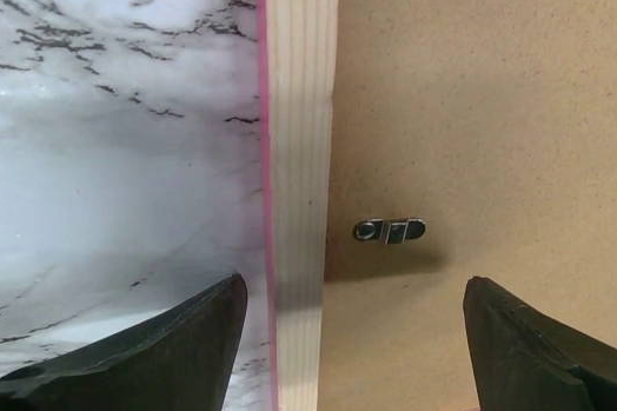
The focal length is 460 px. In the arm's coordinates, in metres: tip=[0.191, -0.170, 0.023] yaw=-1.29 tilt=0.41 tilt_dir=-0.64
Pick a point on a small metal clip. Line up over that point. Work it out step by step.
Small metal clip: at (395, 231)
Where the gripper would land: (351, 276)
Error right in the image ≈ 0.015 m
Error up in the image ≈ 0.015 m
Image right, in the arm's axes = (cos(yaw), sin(yaw)) = (cos(-1.29), sin(-1.29)) = (0.277, -0.961)
Image up, in the arm's axes = (-sin(yaw), cos(yaw)) = (0.961, 0.277)
Move = error right * image right + error up * image up = 0.015 * (0.277, -0.961) + 0.015 * (0.961, 0.277) = (0.019, -0.010) m
Goal = tip + move = (0.191, -0.170) + (0.019, -0.010) = (0.210, -0.180) m
Length of the move = sqrt(0.019^2 + (-0.010)^2) = 0.021 m
Lined up before moving (within 0.02 m)? 0.021 >= 0.02, so no
